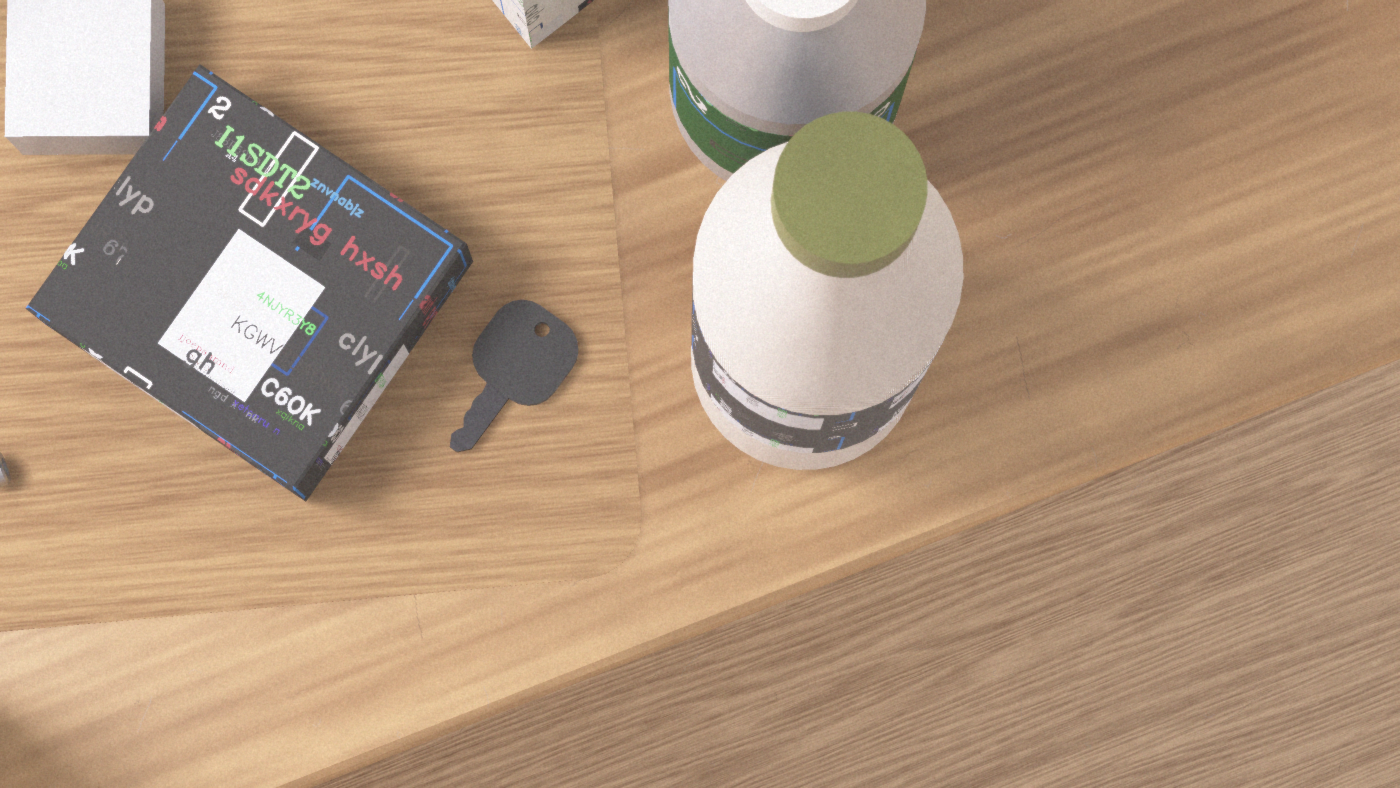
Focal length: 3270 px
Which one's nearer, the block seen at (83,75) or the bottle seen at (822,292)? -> The bottle.
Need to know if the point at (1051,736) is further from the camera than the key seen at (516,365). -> Yep.
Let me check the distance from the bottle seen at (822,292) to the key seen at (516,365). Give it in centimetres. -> 20cm.
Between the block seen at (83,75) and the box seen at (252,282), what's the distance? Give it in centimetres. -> 7cm.
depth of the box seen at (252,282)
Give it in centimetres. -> 83cm.
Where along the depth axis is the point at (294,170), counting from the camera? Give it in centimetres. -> 84cm.
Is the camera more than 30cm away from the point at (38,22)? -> Yep.
